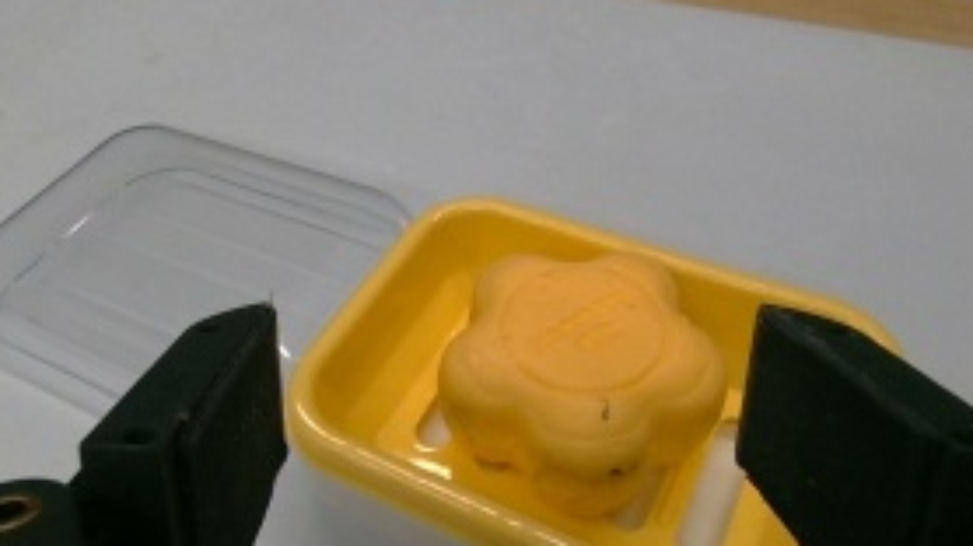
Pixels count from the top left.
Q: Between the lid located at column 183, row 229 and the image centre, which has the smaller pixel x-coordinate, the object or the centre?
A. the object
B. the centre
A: A. the object
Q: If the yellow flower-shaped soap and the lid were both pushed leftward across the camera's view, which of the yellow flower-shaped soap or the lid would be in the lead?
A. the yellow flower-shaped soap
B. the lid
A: B. the lid
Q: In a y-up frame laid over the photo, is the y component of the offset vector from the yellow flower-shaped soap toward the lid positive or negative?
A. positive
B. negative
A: A. positive
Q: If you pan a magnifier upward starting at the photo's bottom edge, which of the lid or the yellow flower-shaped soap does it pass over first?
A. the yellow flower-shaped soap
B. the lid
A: A. the yellow flower-shaped soap
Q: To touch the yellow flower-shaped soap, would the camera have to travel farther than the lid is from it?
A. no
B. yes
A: A. no
